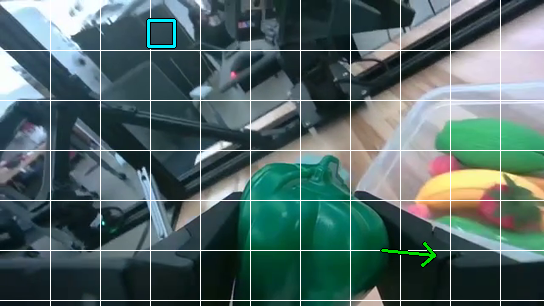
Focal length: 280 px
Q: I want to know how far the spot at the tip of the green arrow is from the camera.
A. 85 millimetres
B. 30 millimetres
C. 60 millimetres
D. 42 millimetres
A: C
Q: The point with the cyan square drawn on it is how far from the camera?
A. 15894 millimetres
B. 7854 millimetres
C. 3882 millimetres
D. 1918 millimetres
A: C
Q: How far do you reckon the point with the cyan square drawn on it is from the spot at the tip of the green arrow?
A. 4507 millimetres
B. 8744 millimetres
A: A
